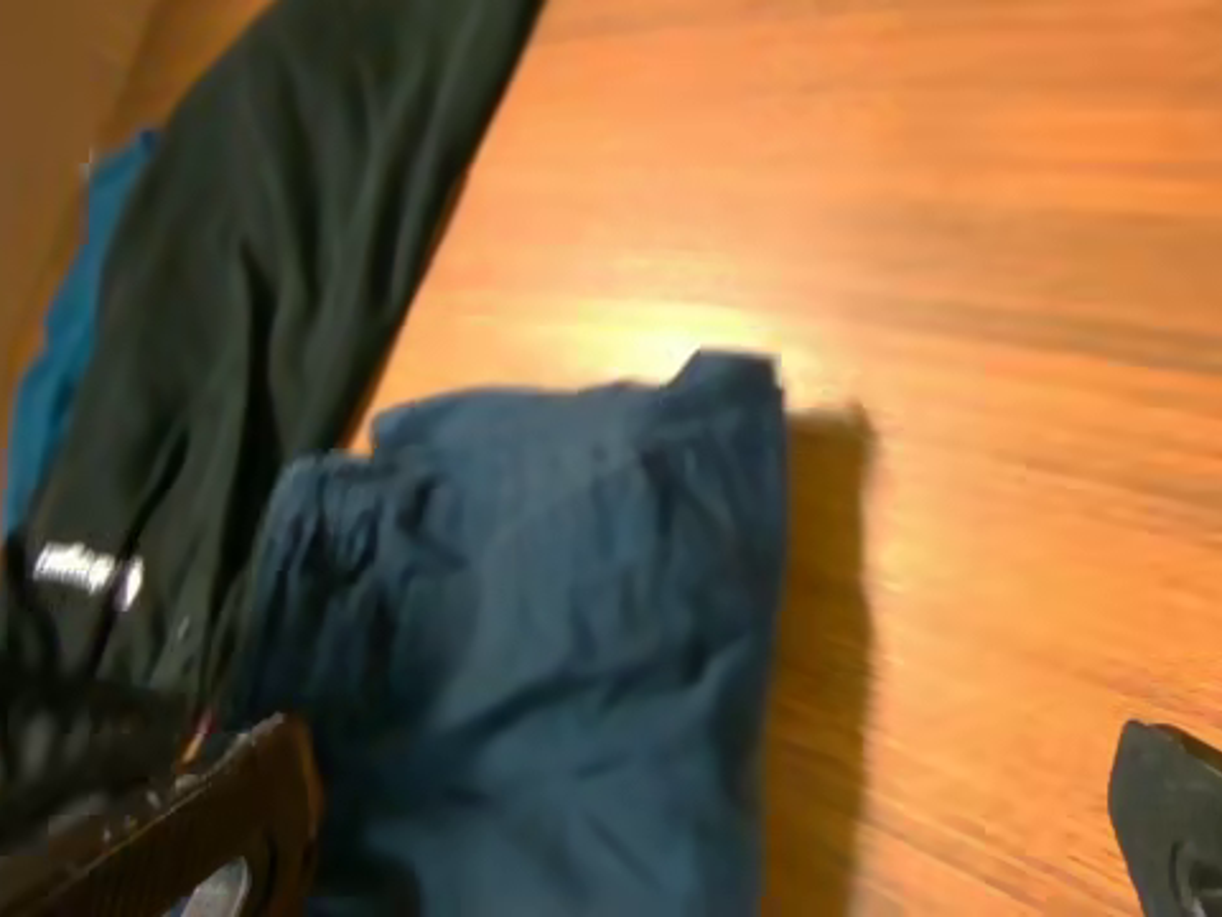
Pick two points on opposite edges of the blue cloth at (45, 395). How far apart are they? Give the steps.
Physical size: about 30.1 cm
Edges: (0, 533), (130, 141)
Apparent size = sqrt((130 - 0)^2 + (533 - 141)^2) = 413 px
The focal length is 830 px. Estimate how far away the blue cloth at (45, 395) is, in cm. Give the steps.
Depth = focal length * physical size / apparent size = 830 * 30.1 / 413 = 60.5 cm
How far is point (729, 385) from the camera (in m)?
0.279
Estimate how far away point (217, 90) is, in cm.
50.4
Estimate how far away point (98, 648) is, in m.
0.468
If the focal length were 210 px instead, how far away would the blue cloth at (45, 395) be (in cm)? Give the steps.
Depth = focal length * physical size / apparent size = 210 * 30.1 / 413 = 15.3 cm
